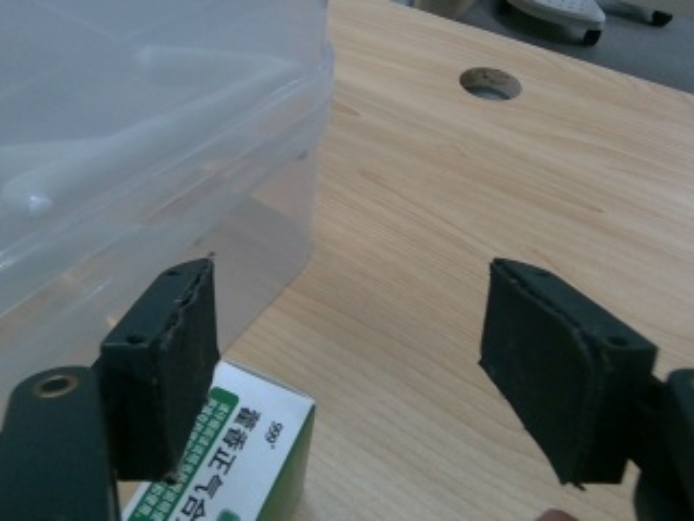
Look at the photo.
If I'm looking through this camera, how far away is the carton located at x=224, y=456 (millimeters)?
106
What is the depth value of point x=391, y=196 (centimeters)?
30.2
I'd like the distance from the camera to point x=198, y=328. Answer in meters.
0.085
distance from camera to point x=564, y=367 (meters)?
0.079
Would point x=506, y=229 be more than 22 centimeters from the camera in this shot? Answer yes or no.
yes
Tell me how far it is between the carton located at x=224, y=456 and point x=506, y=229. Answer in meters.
0.232
